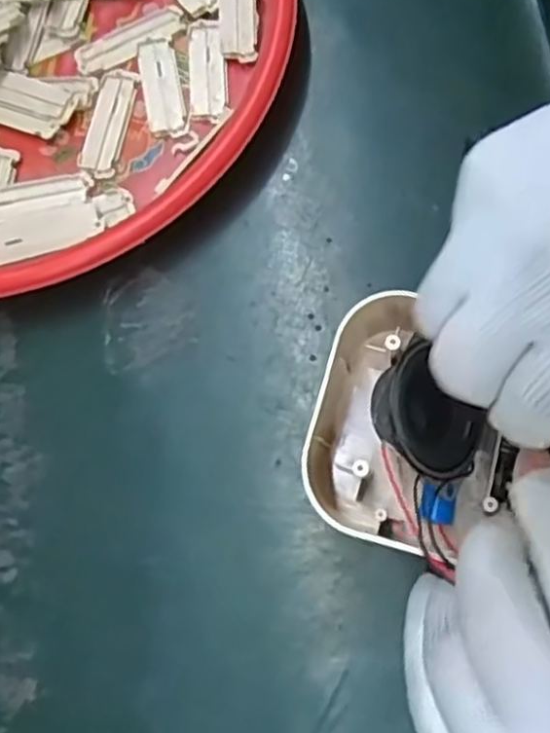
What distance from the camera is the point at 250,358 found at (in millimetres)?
339

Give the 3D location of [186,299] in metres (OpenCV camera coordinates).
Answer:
(-0.041, -0.033, 0.348)

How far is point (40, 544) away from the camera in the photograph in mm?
336

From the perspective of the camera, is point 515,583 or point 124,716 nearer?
point 515,583

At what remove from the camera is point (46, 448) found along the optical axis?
0.34 meters

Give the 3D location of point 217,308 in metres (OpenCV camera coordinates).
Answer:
(-0.026, -0.029, 0.345)

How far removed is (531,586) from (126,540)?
0.17m

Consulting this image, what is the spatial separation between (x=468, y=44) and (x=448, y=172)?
0.249 feet

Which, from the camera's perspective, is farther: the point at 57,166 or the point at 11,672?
the point at 57,166

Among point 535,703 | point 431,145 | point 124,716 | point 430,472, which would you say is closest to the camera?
point 535,703

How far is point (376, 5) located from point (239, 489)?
0.26 m

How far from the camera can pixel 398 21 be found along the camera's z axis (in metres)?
0.37

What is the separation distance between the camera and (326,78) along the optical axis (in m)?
0.37

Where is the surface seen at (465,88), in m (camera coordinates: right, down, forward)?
(0.098, -0.144, 0.354)

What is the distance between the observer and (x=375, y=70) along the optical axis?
36.5 cm

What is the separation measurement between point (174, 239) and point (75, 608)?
0.16 meters

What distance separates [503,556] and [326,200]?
0.19 meters

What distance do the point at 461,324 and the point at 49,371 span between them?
0.21 meters

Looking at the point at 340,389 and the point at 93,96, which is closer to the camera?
the point at 340,389

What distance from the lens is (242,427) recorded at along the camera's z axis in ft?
1.09

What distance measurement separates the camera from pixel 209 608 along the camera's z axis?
32.2 centimetres

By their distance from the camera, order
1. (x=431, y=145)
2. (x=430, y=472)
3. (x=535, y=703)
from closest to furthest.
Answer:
(x=535, y=703) → (x=430, y=472) → (x=431, y=145)

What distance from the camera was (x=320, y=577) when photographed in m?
0.32
